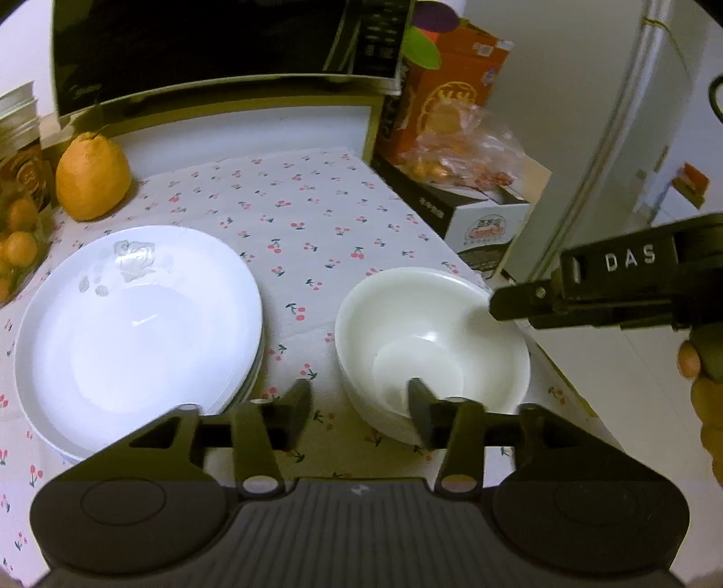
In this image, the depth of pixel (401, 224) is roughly 337 mm.
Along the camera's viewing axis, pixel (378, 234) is 321 mm out.
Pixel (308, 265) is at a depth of 277 mm.
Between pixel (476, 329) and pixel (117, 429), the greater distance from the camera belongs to pixel (476, 329).
